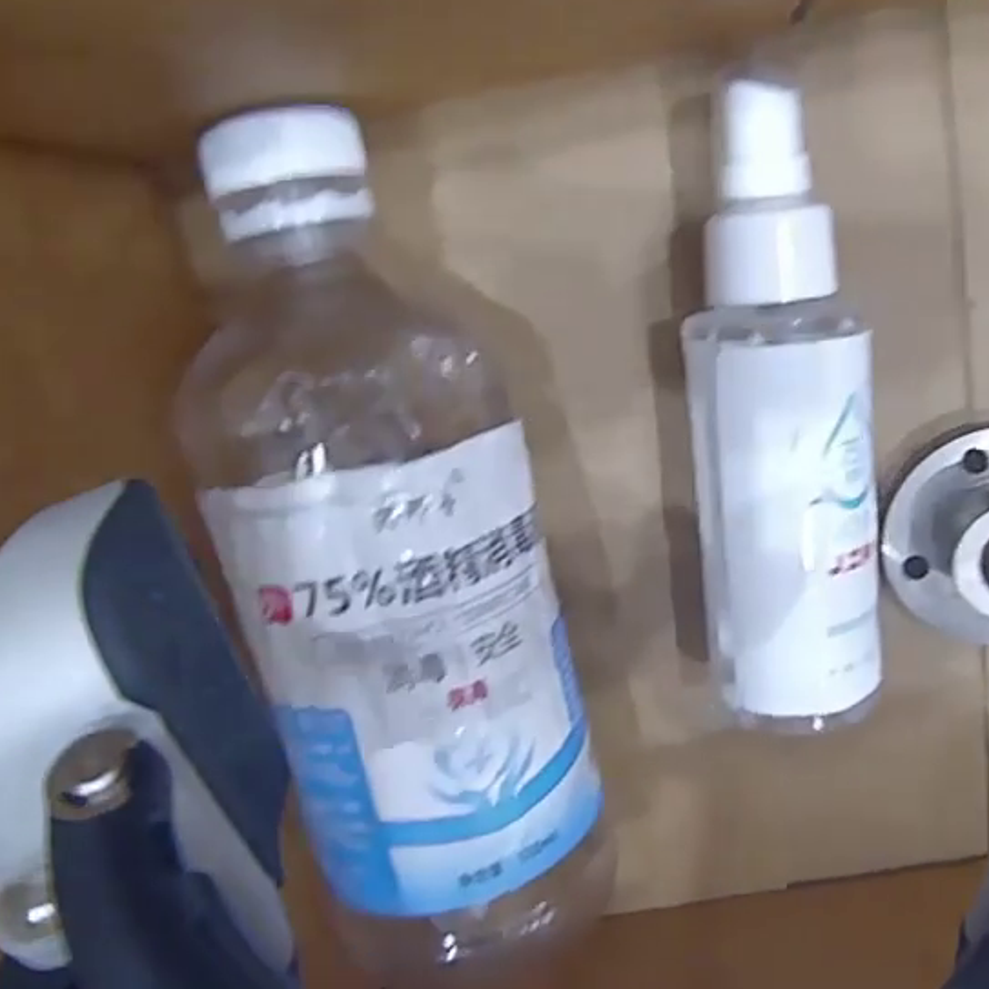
What is the distance between the white bottle at x=780, y=357 and the smaller round metal flange at x=984, y=510, measured point to point? [millimeters] Format: JSON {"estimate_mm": 63}
Give an estimate of the overall length of the white bottle at x=780, y=357. [millimeters] Format: JSON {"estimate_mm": 145}
Compute the depth of the labelled bottle at x=352, y=438 in camera coordinates. [millimeters] Format: JSON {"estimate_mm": 163}
What gripper opening do I need for the white bottle at x=780, y=357? [millimeters] Format: JSON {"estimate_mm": 39}
camera to the smaller round metal flange at x=984, y=510 distance pls
[millimeters] Format: JSON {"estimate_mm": 201}
